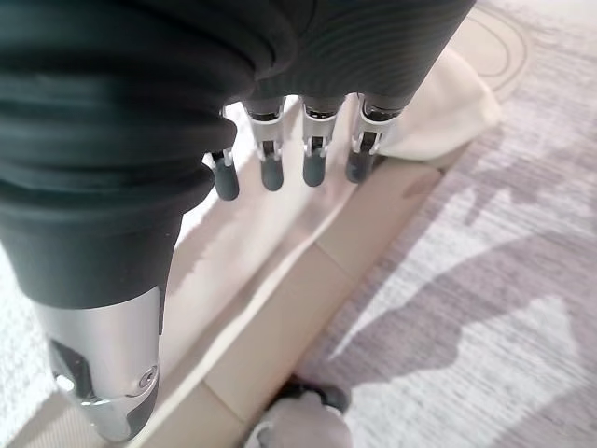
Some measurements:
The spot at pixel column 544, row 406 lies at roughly 0.430 m from the camera.
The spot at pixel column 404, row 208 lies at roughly 0.369 m from the camera.
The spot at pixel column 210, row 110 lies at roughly 0.060 m from the camera.
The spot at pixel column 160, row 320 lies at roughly 0.082 m from the camera.
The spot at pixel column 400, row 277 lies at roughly 0.527 m from the camera.
